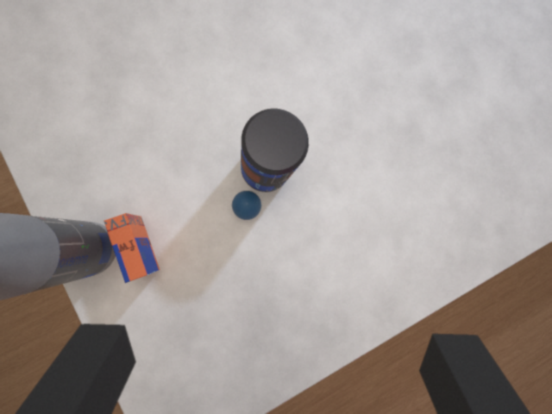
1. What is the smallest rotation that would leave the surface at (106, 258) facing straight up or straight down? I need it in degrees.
Approx. 90°.
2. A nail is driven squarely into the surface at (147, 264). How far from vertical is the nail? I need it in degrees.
Approx. 89°.
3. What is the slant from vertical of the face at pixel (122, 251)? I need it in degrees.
Approx. 90°.
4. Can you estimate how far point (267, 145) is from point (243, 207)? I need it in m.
Approx. 0.10 m.
